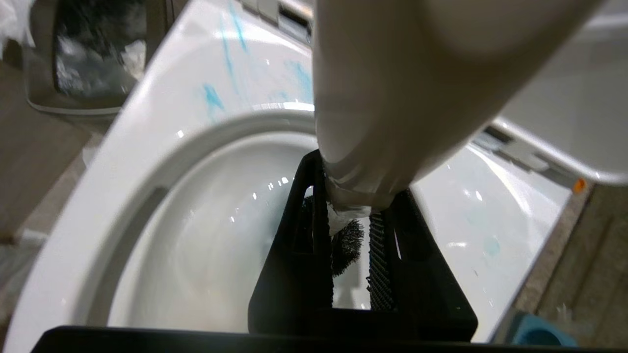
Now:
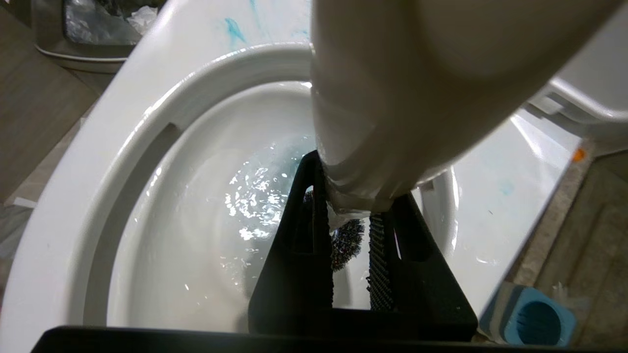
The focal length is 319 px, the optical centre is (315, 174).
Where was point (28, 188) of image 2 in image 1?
[36, 220]
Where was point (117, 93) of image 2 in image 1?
[100, 167]
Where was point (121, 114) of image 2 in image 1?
[104, 189]
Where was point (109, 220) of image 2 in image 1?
[99, 289]
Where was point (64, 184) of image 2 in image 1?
[52, 262]
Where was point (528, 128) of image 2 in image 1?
[515, 183]
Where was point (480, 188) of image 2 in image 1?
[466, 248]
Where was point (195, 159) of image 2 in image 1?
[185, 212]
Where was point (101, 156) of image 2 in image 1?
[87, 232]
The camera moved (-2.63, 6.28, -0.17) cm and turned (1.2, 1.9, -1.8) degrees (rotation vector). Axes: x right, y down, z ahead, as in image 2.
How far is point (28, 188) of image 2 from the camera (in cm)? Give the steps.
In image 1: (36, 220)
Lens distortion: small
Without the rotation = (36, 220) rotated by (-1.2, -1.9, 1.8) degrees = (14, 219)
Disparity in y = 219 − 188 = 31 px
Pixels from centre = 219 − 174 = 45 px
Depth = (focal length × move down − pixels from centre × move ahead) ÷ disparity = (319 × 6.28 − 45 × (-0.17)) ÷ 31 = (2003.32 − (-7.65)) ÷ 31 = 2010.97 ÷ 31 = 64.9 cm
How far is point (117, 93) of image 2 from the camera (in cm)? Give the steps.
In image 1: (100, 167)
Lens distortion: small
Without the rotation = (100, 167) rotated by (-1.2, -1.9, 1.8) degrees = (85, 167)
Disparity in y = 167 − 93 = 74 px
Pixels from centre = 167 − 174 = -7 px
Depth = (focal length × move down − pixels from centre × move ahead) ÷ disparity = (319 × 6.28 − (-7) × (-0.17)) ÷ 74 = (2003.32 − 1.19) ÷ 74 = 2002.13 ÷ 74 = 27.1 cm
